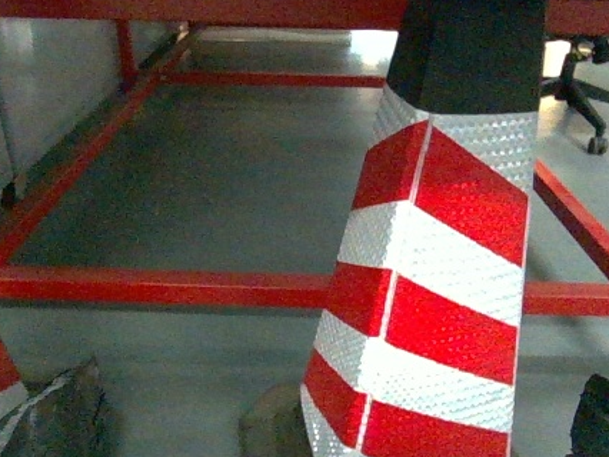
- pixel of the red-and-white traffic cone: (x=426, y=296)
- spatial distance the spot at pixel (x=95, y=136) to the spot at pixel (x=7, y=120): 22.4 centimetres
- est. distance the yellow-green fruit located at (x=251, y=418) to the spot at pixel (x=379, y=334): Yellow-green fruit not visible
- estimated depth of the spot at pixel (x=405, y=254): 49.7 centimetres
